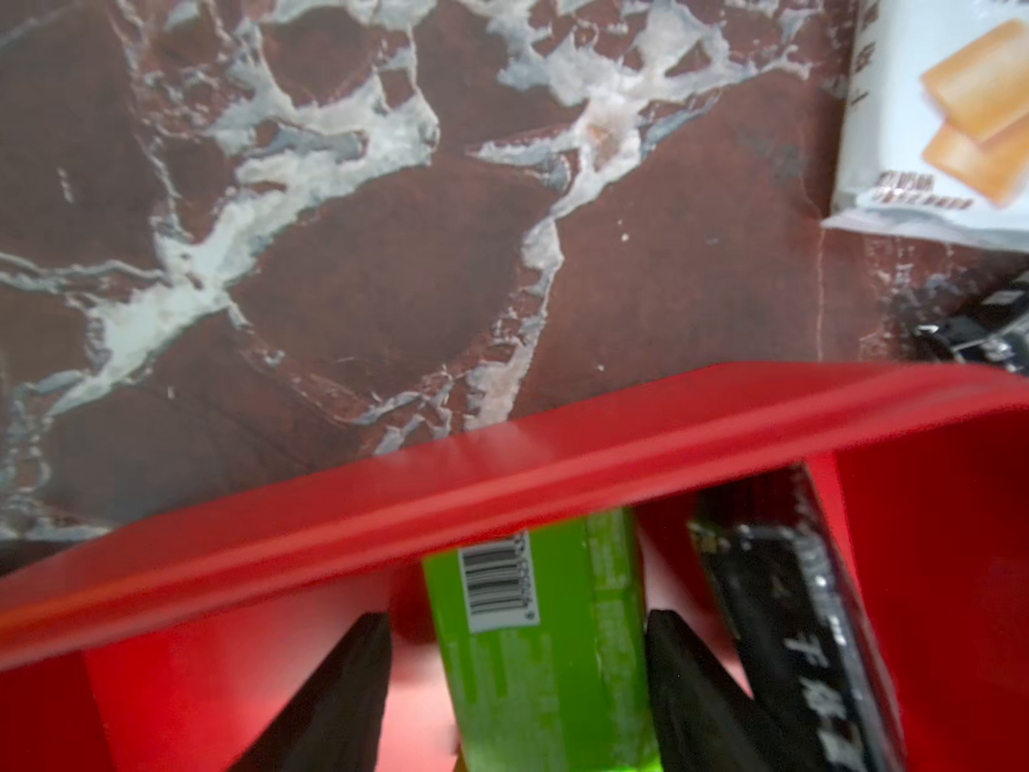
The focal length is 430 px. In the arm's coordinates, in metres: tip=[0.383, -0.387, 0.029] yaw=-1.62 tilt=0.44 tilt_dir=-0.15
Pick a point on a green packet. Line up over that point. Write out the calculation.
Green packet: pixel (537, 596)
Where the gripper would land: (516, 629)
Gap right in the picture ≈ 0.003 m
Gap up in the picture ≈ 0.013 m
Picture right, in the arm's axes = (cos(yaw), sin(yaw)) = (cos(-1.62), sin(-1.62)) = (-0.049, -0.999)
Picture up, in the arm's axes = (-sin(yaw), cos(yaw)) = (0.999, -0.049)
Move = gap right × picture right + gap up × picture up = 0.003 × (-0.049, -0.999) + 0.013 × (0.999, -0.049) = (0.013, -0.004) m
Goal = tip + move = (0.383, -0.387) + (0.013, -0.004) = (0.396, -0.391) m
Length of the move = √(0.013² + (-0.004)²) = 0.014 m
Already lined up (within 0.02 m)? 0.014 < 0.02, so yes
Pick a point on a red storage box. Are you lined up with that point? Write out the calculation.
Red storage box: pixel (995, 462)
Where the gripper would land: (516, 629)
Gap right in the picture ≈ 0.067 m
Gap up in the picture ≈ 0.041 m
Picture right, in the arm's axes = (cos(yaw), sin(yaw)) = (cos(-1.62), sin(-1.62)) = (-0.049, -0.999)
Picture up, in the arm's axes = (-sin(yaw), cos(yaw)) = (0.999, -0.049)
Move = gap right × picture right + gap up × picture up = 0.067 × (-0.049, -0.999) + 0.041 × (0.999, -0.049) = (0.038, -0.069) m
Goal = tip + move = (0.383, -0.387) + (0.038, -0.069) = (0.421, -0.456) m
Length of the move = √(0.038² + (-0.069)²) = 0.079 m
Lined up (within 0.02 m)? 0.079 ≥ 0.02, so no
